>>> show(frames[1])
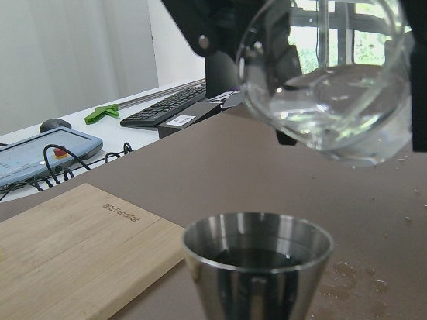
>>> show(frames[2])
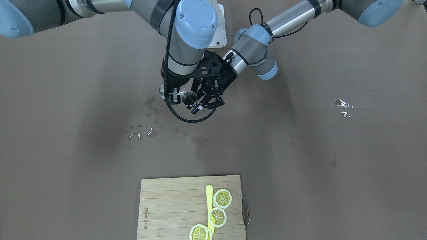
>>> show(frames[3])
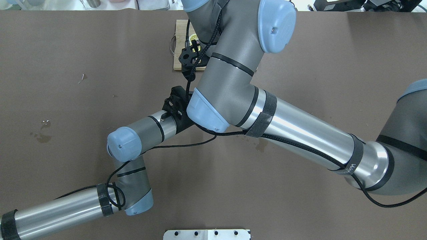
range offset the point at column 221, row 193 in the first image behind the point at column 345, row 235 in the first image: 0.11 m.
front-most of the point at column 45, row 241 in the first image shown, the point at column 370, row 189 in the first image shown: The point at column 45, row 241 in the first image shown.
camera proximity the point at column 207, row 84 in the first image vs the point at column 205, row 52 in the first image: The point at column 205, row 52 in the first image.
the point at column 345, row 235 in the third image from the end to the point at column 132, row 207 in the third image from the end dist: 0.28 m.
